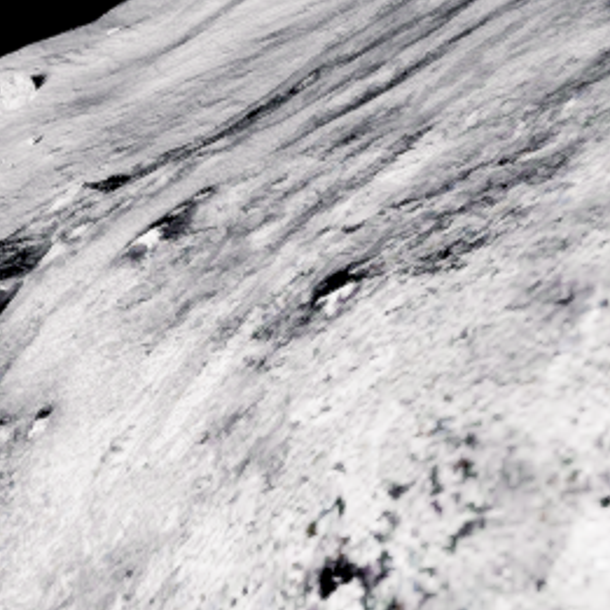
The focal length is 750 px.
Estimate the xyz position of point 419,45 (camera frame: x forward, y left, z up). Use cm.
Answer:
(586, -82, 185)

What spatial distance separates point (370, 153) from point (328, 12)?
50083 millimetres

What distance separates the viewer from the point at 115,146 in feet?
159

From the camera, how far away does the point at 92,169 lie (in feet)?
153

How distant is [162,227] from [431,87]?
6.18 ft

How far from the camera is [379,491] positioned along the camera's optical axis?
2086 mm

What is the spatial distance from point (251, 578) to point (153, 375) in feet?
5.08

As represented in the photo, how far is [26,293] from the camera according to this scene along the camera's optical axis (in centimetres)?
626

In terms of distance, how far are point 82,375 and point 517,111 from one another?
8.47 feet

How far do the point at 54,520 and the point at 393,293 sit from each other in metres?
1.88

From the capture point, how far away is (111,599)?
2662 mm

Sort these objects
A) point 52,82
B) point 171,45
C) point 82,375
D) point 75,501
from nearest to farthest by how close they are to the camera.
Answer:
point 75,501
point 82,375
point 171,45
point 52,82

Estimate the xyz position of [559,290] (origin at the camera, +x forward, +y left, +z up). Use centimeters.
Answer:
(221, -73, 3)

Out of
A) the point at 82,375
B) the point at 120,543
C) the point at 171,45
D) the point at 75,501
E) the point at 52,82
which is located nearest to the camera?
the point at 120,543

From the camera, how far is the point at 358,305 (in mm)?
2807

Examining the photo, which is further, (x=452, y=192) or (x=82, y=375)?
(x=82, y=375)

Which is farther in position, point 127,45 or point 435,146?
point 127,45

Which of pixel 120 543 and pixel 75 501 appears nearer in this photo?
pixel 120 543

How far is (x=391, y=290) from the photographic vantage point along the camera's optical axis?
2734 millimetres

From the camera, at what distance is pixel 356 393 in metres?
2.44

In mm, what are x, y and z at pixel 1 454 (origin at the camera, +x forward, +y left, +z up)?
(4070, 1719, -853)

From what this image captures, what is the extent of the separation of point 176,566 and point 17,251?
6348mm

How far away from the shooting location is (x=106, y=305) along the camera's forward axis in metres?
4.70
